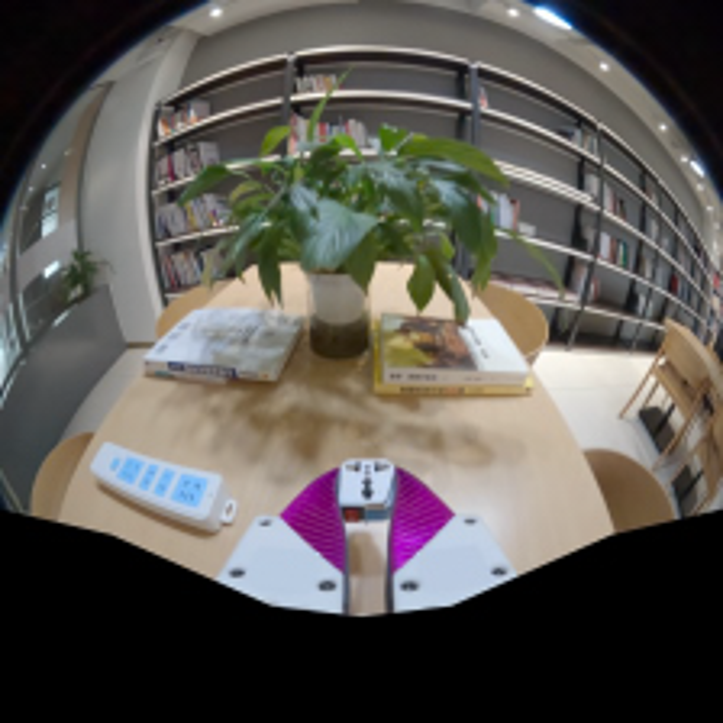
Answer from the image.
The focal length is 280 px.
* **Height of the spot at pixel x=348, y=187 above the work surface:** 24.7cm.
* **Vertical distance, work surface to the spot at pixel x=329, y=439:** 0.0cm.
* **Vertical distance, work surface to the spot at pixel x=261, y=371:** 2.8cm.
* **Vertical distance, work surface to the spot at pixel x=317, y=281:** 12.1cm.
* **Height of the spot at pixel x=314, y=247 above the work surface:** 20.1cm.
